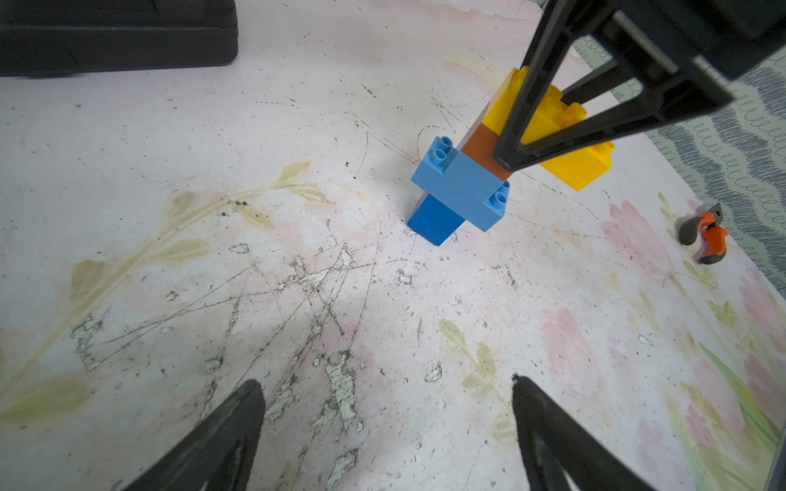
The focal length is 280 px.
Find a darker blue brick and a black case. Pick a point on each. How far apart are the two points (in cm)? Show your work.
Darker blue brick: pixel (433, 219), depth ≈ 20.8 cm
Black case: pixel (115, 39), depth ≈ 17.4 cm
Offset in the image plane ≈ 23.3 cm
Depth offset = 20.8 − 17.4 = 3.4 cm
Total distance = √(offset in the image plane² + depth offset²) = √(23.3² + 3.4²) = 23.5 cm
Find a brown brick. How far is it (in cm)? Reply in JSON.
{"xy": [479, 149], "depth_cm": 15.5}
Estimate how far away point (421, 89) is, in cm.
31.3
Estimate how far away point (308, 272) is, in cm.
18.1
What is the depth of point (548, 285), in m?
0.251
